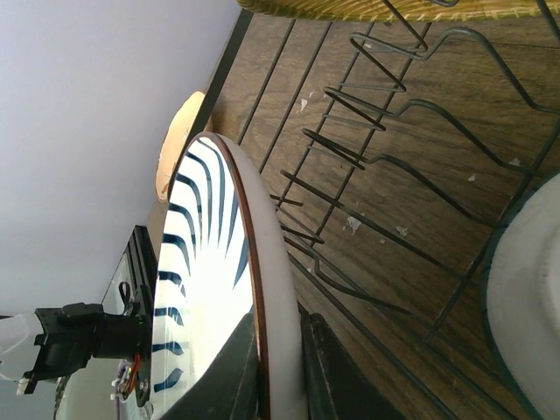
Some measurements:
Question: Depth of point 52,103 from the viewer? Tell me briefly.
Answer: 61.1 centimeters.

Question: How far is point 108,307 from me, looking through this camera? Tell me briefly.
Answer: Roughly 74.7 centimeters from the viewpoint.

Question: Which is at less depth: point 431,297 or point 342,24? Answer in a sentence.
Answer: Point 431,297 is the nearer one.

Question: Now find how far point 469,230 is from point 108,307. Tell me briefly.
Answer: Around 76.4 centimeters.

